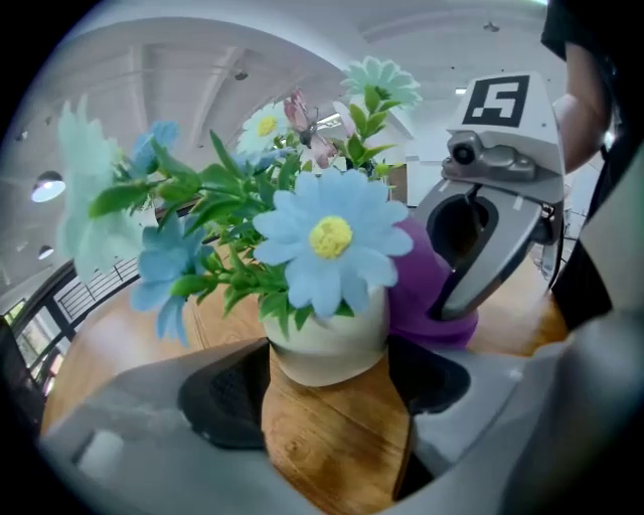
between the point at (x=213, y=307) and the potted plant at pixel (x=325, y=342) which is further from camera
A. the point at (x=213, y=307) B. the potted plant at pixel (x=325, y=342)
A. the point at (x=213, y=307)

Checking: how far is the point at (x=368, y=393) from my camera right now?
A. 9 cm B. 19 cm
A. 9 cm

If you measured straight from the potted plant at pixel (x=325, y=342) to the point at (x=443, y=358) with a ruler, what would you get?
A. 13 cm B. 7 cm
B. 7 cm

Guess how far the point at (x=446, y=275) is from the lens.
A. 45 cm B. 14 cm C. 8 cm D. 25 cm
C. 8 cm

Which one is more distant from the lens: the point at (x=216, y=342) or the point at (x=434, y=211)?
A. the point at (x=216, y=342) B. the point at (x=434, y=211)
A. the point at (x=216, y=342)

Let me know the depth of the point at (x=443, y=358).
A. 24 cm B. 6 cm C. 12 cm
B. 6 cm

